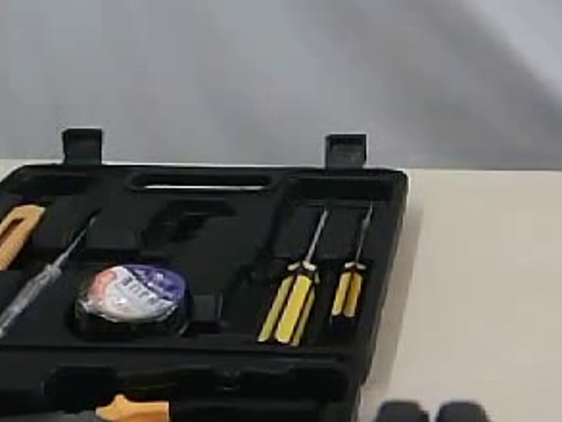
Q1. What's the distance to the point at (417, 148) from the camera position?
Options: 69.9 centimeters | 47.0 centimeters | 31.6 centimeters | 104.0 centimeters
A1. 104.0 centimeters

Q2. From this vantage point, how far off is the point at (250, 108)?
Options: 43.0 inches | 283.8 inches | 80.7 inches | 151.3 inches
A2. 43.0 inches

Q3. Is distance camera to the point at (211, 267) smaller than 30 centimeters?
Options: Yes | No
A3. No

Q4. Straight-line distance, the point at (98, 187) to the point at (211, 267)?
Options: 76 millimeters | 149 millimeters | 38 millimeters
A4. 149 millimeters

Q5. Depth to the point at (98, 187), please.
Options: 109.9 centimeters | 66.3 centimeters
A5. 66.3 centimeters

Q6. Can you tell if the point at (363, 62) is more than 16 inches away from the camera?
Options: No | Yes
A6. Yes

